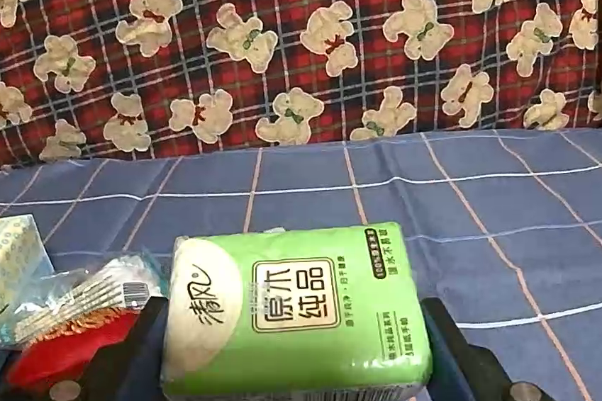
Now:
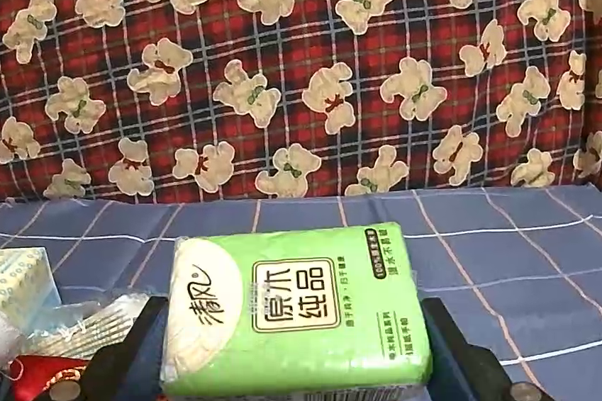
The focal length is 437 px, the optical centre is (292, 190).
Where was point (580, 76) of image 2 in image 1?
[593, 14]
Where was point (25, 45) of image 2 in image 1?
[9, 8]
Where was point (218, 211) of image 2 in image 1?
[217, 164]
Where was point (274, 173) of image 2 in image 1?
[274, 119]
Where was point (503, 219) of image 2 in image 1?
[518, 163]
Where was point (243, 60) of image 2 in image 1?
[236, 4]
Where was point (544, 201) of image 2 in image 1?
[560, 145]
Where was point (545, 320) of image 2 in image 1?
[565, 273]
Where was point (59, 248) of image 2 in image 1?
[54, 213]
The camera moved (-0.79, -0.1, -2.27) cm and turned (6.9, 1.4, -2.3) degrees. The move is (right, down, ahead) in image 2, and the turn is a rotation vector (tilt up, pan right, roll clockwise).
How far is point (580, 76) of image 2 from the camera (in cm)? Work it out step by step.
In image 1: (593, 14)
Lens distortion: too large to triangulate
Estimated depth ≈ 46.2 cm
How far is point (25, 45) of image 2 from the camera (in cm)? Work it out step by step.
In image 1: (9, 8)
Lens distortion: too large to triangulate
Estimated depth ≈ 41.2 cm
